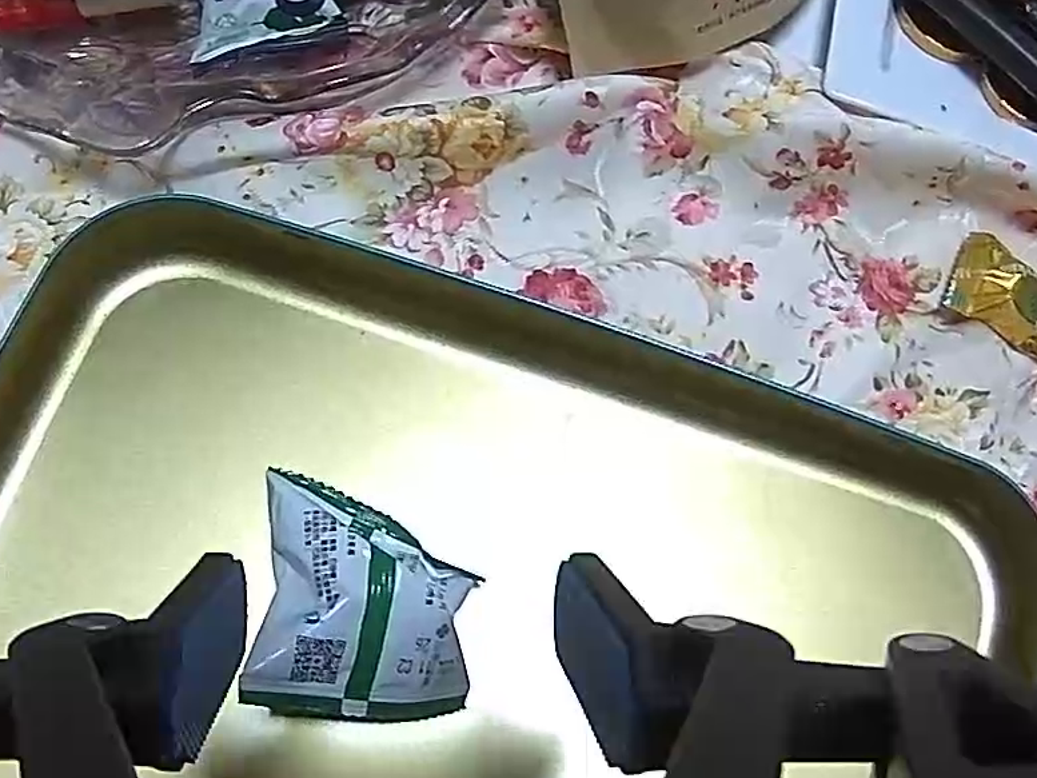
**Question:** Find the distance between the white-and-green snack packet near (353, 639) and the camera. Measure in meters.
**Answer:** approx. 0.228 meters

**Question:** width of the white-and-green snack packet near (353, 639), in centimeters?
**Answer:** approx. 4.4 centimeters

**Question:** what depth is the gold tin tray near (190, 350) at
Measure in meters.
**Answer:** approx. 0.290 meters

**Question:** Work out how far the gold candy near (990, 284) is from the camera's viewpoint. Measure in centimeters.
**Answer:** approx. 28.3 centimeters

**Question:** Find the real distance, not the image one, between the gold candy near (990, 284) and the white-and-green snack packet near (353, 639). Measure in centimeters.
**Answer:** approx. 22.8 centimeters

